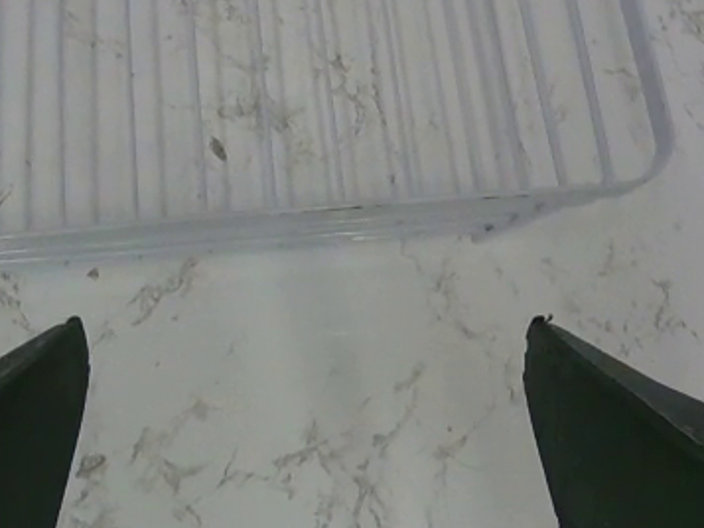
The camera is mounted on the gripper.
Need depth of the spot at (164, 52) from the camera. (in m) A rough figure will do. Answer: about 0.37m
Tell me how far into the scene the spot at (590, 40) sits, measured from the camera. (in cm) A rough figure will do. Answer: about 39cm
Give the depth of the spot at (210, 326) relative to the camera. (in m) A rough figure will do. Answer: about 0.34m
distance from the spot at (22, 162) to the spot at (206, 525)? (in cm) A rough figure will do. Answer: about 18cm
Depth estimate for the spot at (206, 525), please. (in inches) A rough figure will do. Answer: about 12in
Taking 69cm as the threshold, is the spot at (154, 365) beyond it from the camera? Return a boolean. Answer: false
